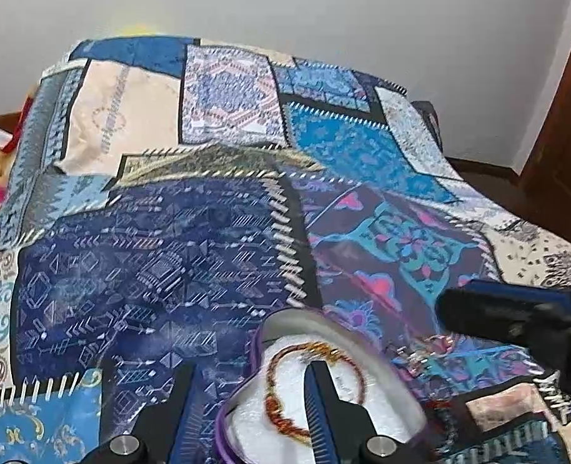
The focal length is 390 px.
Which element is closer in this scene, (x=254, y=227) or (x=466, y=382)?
(x=466, y=382)

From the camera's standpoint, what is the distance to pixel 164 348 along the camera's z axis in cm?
19.8

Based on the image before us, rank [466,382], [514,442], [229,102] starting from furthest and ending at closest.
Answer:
1. [229,102]
2. [466,382]
3. [514,442]

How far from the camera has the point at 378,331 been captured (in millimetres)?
251

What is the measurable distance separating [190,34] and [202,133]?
36.44 inches

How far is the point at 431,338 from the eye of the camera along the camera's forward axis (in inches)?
10.20

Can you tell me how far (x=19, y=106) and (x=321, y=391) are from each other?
1577 mm

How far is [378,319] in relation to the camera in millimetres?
258

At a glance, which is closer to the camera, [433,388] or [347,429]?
[347,429]

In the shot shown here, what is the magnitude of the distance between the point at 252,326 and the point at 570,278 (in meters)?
0.33

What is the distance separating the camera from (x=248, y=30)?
128.3 centimetres

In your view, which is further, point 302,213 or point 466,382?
point 302,213

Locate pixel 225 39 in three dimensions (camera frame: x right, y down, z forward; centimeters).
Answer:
(-20.8, -71.9, 128.3)

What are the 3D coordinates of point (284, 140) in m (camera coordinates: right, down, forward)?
(0.000, -0.144, 0.593)

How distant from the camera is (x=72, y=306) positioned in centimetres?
20.6

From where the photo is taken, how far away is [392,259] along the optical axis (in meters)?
0.29

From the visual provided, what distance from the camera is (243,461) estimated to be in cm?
13.0

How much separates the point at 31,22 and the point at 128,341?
139.9 cm

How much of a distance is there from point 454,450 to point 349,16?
1.51 meters

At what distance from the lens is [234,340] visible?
21.4 cm

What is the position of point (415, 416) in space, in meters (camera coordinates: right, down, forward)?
(0.065, 0.087, 0.162)

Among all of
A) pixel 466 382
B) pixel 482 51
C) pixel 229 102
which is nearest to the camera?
pixel 466 382

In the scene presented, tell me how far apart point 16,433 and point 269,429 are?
16.3 centimetres
